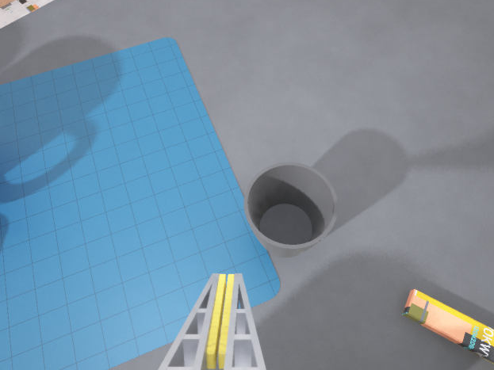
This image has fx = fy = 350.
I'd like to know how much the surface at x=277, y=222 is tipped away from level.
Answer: 0 deg
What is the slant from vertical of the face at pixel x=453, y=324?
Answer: 90 deg
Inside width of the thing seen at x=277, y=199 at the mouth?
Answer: 47 millimeters
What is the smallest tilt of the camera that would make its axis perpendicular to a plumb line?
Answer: 64 deg
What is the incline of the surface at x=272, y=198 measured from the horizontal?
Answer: 80 deg
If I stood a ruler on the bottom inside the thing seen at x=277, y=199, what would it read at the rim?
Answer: 41 millimeters
